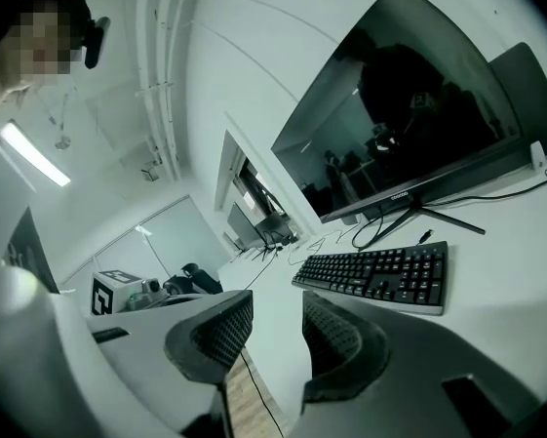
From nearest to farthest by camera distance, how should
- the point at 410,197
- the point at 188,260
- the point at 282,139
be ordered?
the point at 410,197 → the point at 282,139 → the point at 188,260

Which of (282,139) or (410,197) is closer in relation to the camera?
(410,197)

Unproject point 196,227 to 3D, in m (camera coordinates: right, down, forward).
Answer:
(-1.596, 0.177, 2.865)

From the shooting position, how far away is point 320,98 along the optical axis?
30.8 centimetres

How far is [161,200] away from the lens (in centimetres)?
268.9

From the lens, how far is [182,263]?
8.543 ft

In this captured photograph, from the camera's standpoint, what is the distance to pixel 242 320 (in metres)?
0.09

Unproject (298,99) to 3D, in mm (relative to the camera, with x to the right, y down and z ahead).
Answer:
(113, -543, 560)

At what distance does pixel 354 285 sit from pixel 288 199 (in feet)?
2.52

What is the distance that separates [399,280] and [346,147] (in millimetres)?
324

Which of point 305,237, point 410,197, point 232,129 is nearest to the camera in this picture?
point 410,197

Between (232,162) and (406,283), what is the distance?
1810 mm

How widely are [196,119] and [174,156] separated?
3.777ft

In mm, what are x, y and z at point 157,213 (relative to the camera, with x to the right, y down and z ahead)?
(-2392, -131, 2606)

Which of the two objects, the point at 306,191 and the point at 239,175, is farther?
the point at 239,175

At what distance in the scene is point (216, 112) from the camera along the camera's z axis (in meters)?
1.07

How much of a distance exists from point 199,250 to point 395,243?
10.273 ft

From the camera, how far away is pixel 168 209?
2.71 meters

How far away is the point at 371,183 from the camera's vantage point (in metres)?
0.34

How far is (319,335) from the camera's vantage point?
67mm

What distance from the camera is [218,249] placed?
2.96 meters

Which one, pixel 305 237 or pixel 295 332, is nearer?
pixel 295 332

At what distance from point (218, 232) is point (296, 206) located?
8.008 feet
